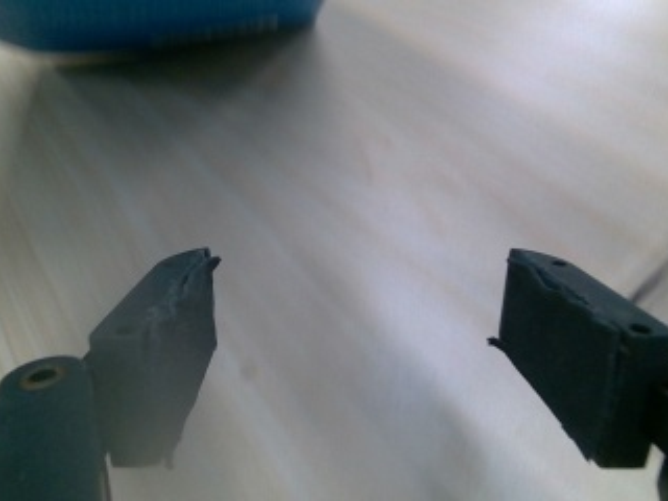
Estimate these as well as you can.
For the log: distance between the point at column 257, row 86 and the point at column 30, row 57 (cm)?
It's about 16.1 cm.
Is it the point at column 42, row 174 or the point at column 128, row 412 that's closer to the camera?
The point at column 128, row 412 sits closer.
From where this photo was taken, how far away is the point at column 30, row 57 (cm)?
Somewhere near 27.9 cm.
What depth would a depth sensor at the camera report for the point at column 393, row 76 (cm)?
Estimated at 23.5 cm.
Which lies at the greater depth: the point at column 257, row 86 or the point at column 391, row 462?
I'd go with the point at column 257, row 86.
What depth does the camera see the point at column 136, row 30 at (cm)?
Maybe 21.7 cm.
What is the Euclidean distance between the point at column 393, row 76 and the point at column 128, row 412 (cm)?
approx 21.1 cm
